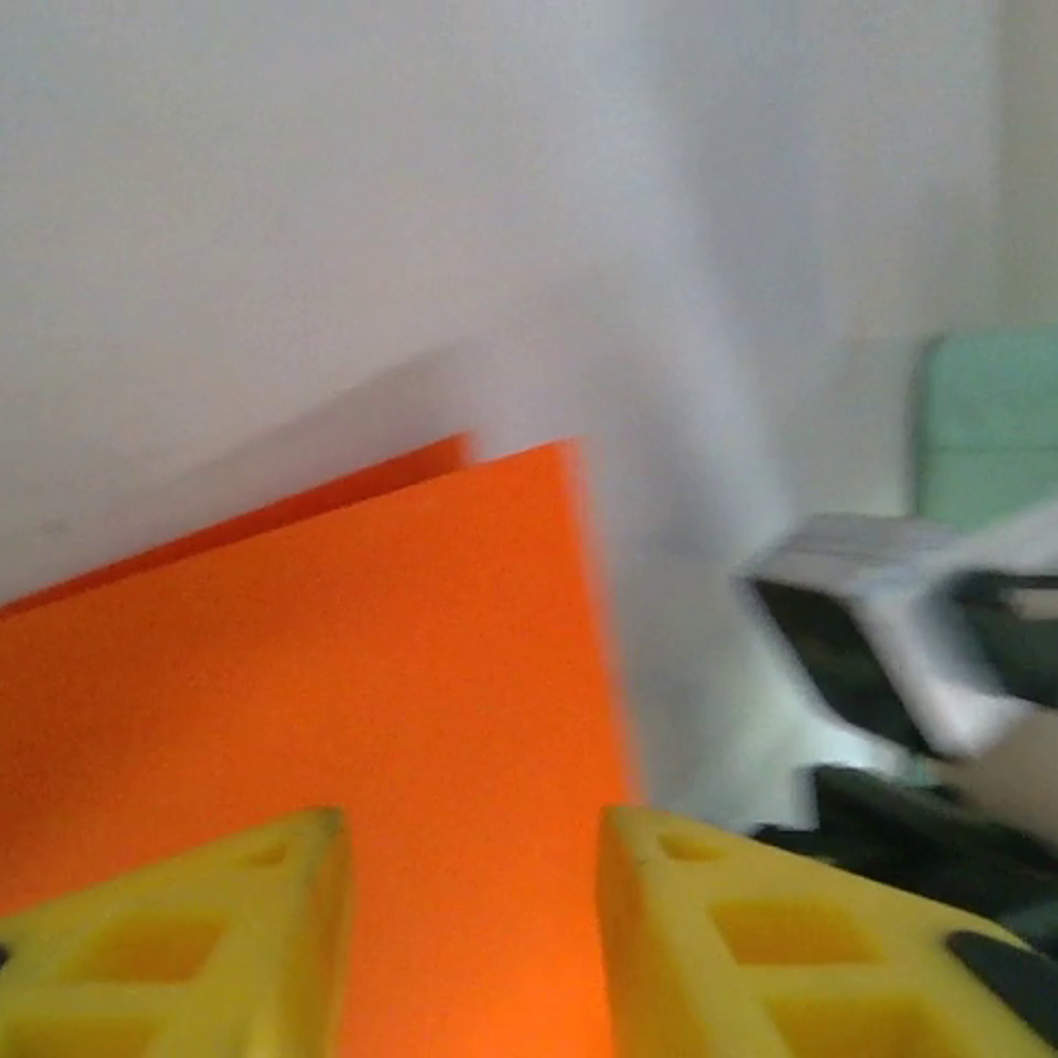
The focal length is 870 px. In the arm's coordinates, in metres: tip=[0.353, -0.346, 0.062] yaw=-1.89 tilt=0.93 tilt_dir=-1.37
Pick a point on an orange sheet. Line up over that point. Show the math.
Orange sheet: pixel (386, 660)
Going straight down, the gripper lands at: (241, 770)
Gap right in the picture ≈ 0.024 m
Gap up in the picture ≈ 0.012 m
Picture right, in the arm's axes = (cos(yaw), sin(yaw)) = (cos(-1.89), sin(-1.89)) = (-0.314, -0.949)
Picture up, in the arm's axes = (-sin(yaw), cos(yaw)) = (0.949, -0.314)
Move = gap right × picture right + gap up × picture up = 0.024 × (-0.314, -0.949) + 0.012 × (0.949, -0.314) = (0.004, -0.027) m
New position = tip + move = (0.353, -0.346) + (0.004, -0.027) = (0.357, -0.373) m
Length of the move = √(0.004² + (-0.027)²) = 0.027 m
Lined up to begin with (within 0.02 m)? 0.027 ≥ 0.02, so no
